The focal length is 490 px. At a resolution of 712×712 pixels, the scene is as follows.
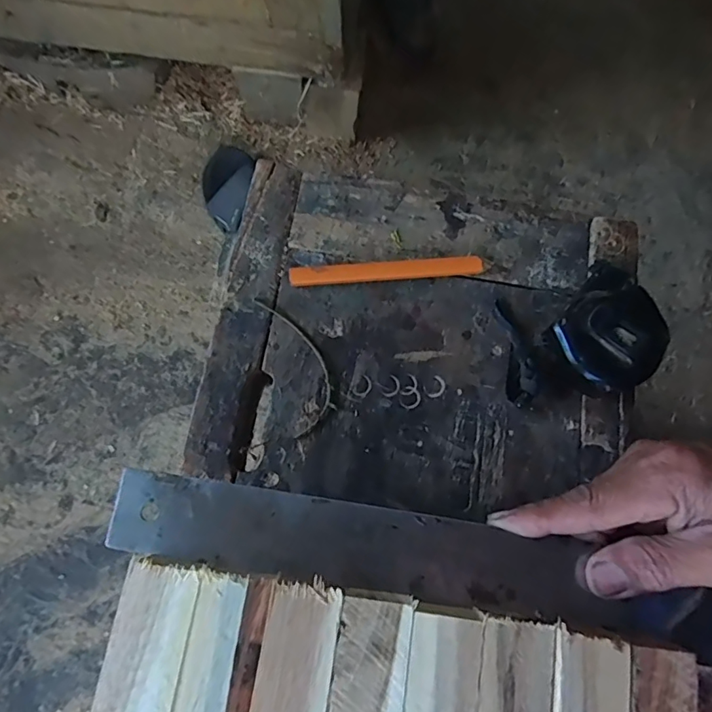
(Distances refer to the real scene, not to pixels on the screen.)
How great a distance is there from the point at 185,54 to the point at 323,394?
0.656 meters

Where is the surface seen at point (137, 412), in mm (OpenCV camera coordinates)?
(-322, 83, 743)

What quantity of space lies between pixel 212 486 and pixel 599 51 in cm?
112.1

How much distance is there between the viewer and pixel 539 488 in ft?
0.906

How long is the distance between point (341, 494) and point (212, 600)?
3.57 inches

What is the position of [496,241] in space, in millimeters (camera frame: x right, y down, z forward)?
(92, -75, 317)

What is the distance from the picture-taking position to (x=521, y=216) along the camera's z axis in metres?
0.322

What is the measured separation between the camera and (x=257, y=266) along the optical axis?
30.8 centimetres

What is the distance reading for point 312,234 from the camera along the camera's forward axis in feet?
1.037

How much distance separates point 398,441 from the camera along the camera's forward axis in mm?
284

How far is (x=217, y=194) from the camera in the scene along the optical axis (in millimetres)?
770

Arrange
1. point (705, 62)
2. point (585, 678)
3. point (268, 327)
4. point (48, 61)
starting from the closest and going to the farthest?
point (585, 678), point (268, 327), point (48, 61), point (705, 62)

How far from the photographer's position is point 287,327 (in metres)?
0.299

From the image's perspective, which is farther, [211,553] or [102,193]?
[102,193]

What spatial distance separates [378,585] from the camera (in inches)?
8.95

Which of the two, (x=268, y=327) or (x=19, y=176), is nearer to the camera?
(x=268, y=327)

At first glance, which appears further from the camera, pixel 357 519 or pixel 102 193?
pixel 102 193

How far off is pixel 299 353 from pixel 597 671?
20.9 centimetres

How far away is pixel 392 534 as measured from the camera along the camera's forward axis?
0.234 m

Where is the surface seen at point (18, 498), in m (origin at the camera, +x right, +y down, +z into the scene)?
(-0.470, 0.198, 0.706)

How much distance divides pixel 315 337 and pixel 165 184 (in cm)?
63.4

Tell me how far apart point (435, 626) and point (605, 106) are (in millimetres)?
978

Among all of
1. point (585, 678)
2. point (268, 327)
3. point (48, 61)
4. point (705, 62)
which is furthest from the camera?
point (705, 62)
